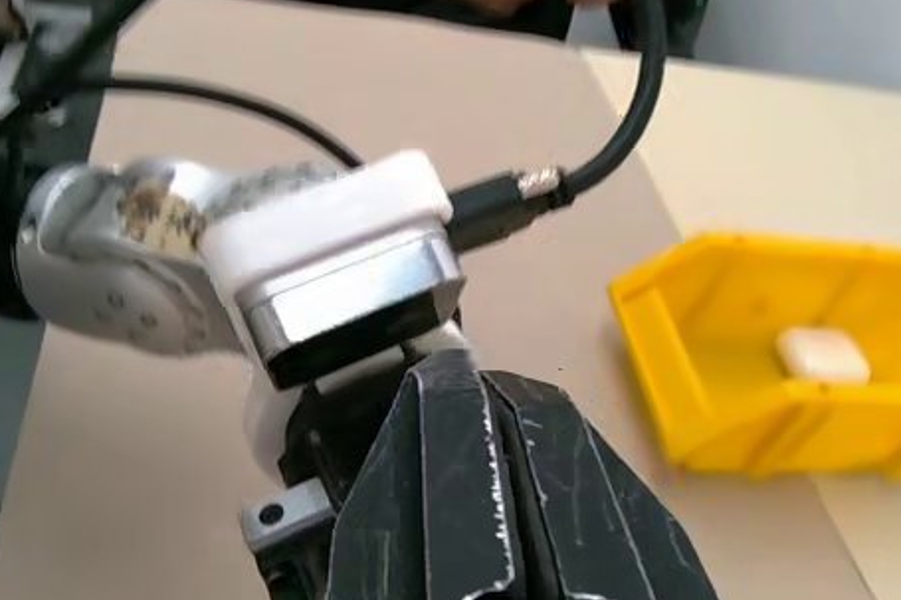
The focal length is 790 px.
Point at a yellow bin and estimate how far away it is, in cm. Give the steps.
Position in the image: (701, 309)
Edges: (819, 242), (819, 470)
Span in the image = 470 - 242 = 228 px
Actual span: about 12.3 cm
Distance = focal length * actual span / span in the image = 790 * 12.3 / 228 = 42.6 cm
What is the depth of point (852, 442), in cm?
38.2
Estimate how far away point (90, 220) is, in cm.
25.2
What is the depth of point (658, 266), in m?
0.421
